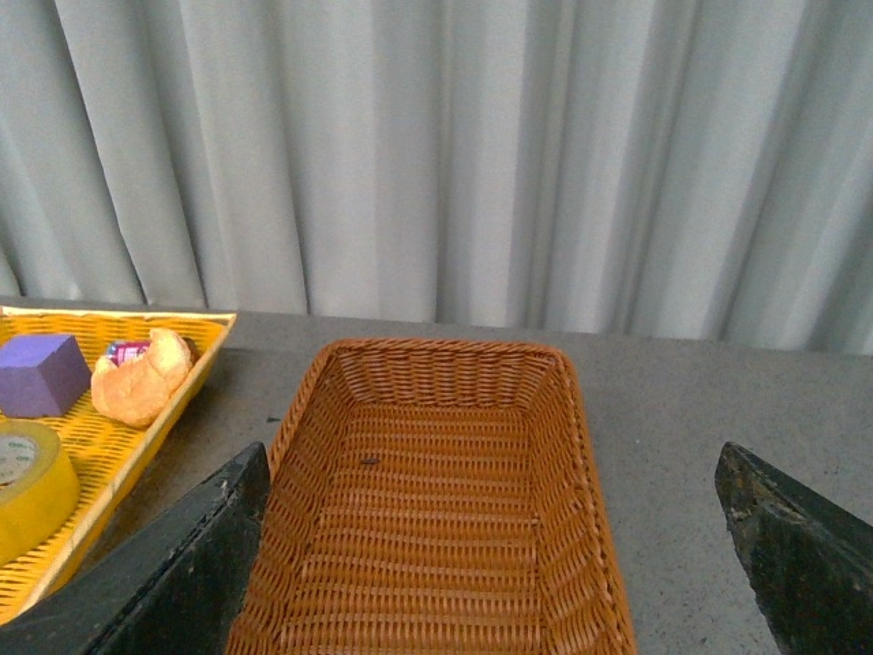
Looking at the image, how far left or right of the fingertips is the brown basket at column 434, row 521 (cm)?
left 1.1 centimetres
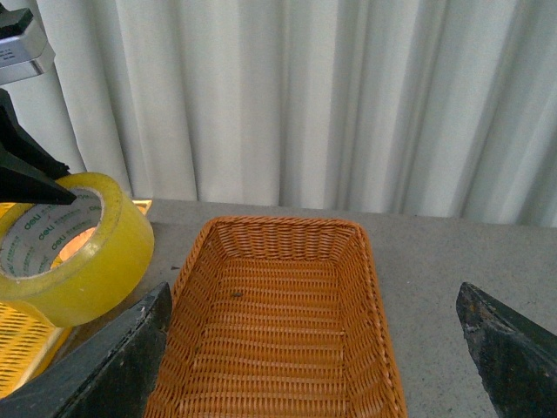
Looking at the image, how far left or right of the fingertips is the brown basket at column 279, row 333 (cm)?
left 0.8 centimetres
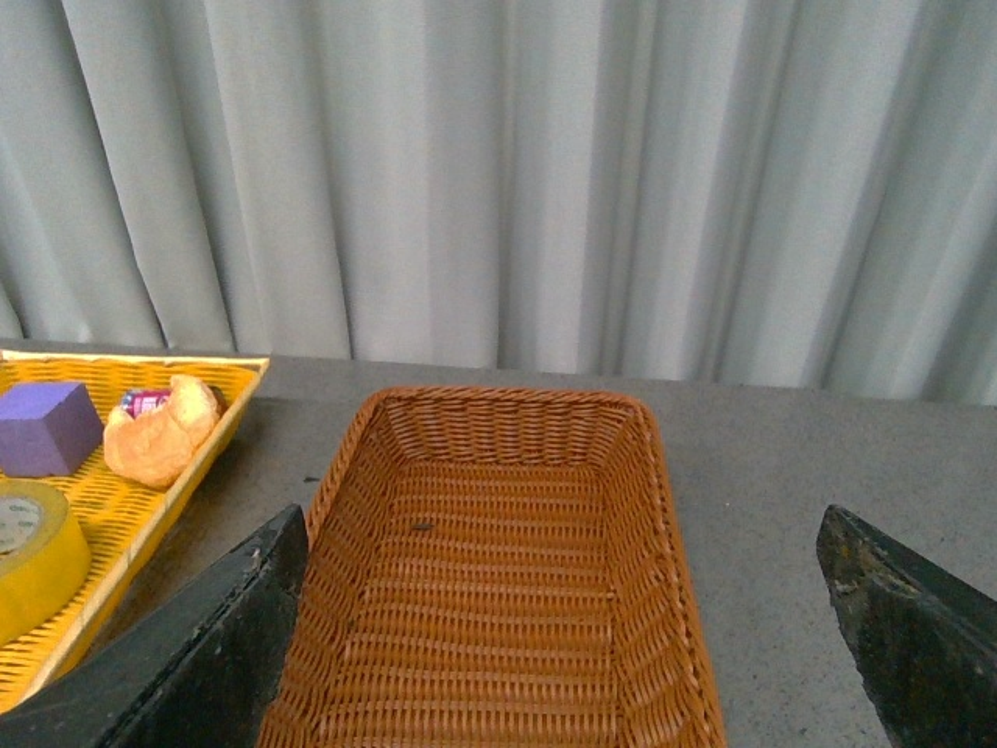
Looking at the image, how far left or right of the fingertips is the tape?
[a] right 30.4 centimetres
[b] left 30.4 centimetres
[b] left 30.4 centimetres
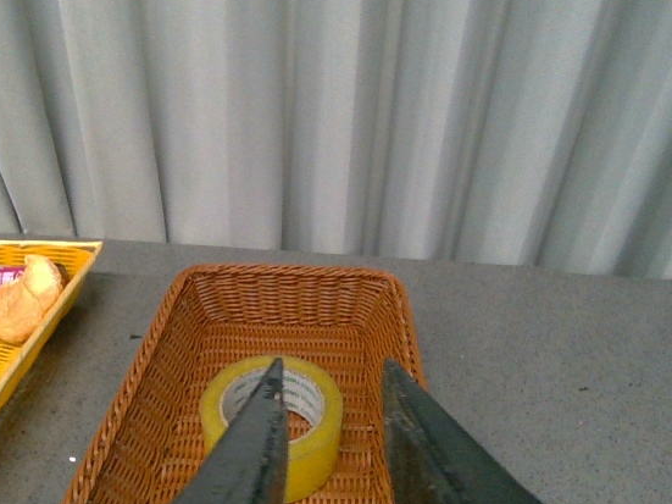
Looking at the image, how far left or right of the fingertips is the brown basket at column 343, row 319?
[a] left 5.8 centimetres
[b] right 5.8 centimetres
[b] right 5.8 centimetres
